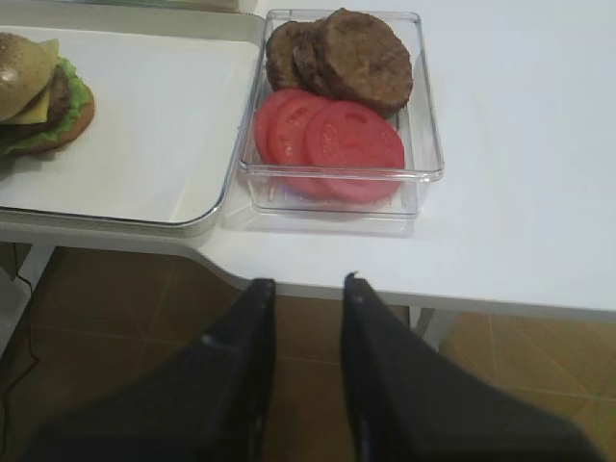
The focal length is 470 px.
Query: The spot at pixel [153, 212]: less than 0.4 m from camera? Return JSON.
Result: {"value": true}
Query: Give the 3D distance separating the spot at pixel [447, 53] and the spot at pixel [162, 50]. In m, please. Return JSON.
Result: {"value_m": 0.270}
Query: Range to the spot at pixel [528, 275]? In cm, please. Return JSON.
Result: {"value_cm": 31.1}
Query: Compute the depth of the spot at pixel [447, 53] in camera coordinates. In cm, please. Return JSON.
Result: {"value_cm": 45.1}
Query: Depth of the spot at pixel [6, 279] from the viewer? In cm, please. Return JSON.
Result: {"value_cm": 107.9}
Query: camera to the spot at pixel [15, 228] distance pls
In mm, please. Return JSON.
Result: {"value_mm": 321}
